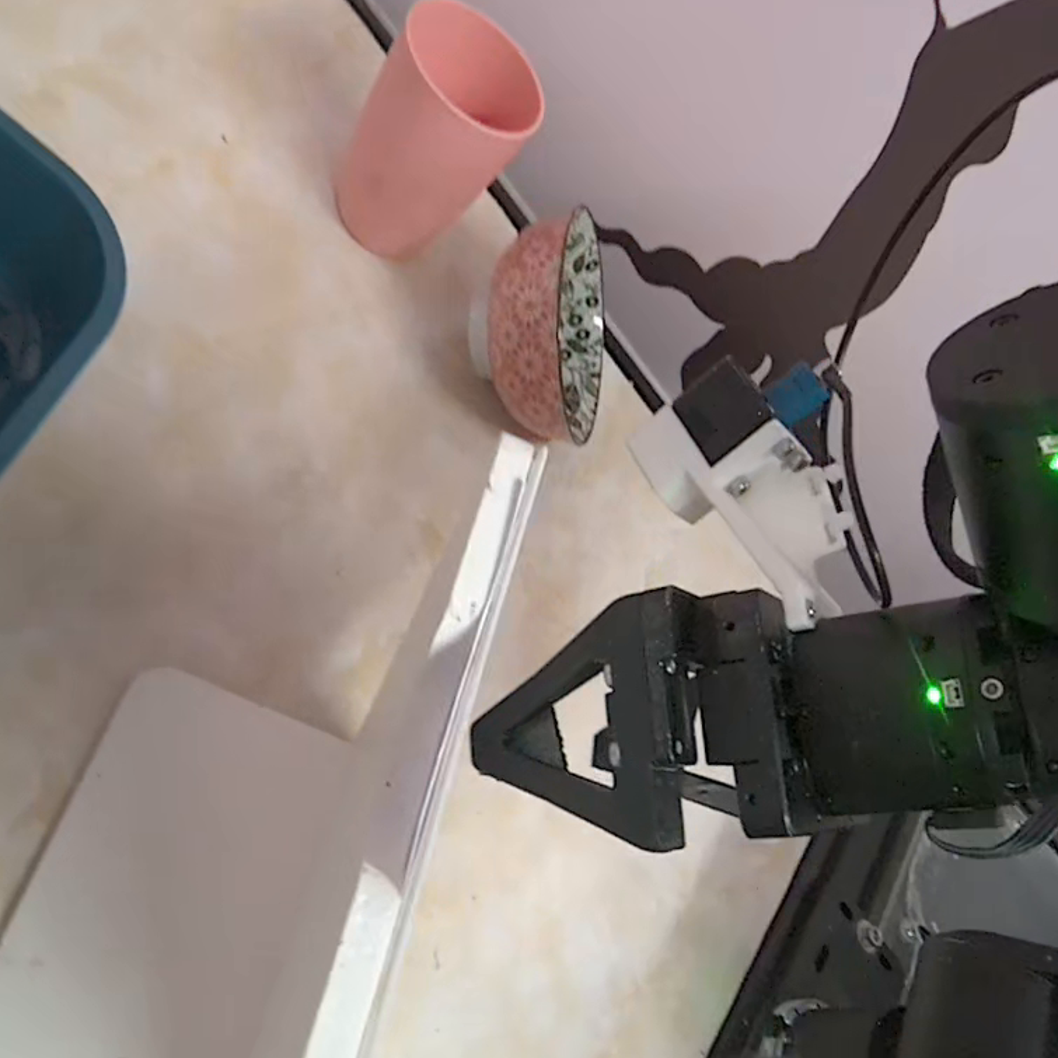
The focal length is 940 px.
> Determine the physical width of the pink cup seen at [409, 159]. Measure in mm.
72
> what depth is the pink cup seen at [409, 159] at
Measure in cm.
46.2
